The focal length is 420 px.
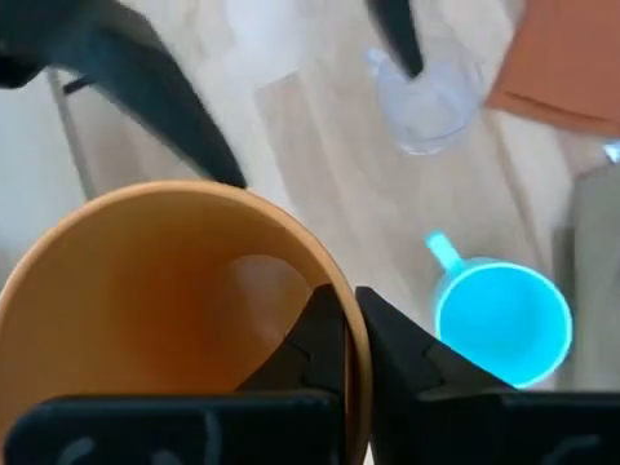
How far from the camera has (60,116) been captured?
287 mm

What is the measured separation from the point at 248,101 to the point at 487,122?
223 millimetres

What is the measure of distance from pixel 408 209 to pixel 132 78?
303 millimetres

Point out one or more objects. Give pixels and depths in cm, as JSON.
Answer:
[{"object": "small orange cup", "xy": [165, 324], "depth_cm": 13.8}]

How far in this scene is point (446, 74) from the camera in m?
0.372

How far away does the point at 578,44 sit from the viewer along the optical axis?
33.8cm

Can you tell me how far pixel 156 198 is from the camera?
0.096 m

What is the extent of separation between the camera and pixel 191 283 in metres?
0.146

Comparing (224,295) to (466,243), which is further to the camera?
(466,243)

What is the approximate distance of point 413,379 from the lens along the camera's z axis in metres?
0.062

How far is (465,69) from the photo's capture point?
36.9cm

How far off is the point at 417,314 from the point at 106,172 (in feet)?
1.154

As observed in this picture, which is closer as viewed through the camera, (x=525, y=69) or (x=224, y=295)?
(x=224, y=295)

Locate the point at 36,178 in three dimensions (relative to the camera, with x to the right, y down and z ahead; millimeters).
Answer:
(-192, -38, 290)

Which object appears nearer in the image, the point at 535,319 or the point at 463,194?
the point at 535,319

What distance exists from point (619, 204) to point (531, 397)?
37.5cm

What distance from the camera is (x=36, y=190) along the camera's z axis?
11.43 inches

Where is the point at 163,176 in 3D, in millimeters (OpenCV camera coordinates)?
(-152, -58, 432)
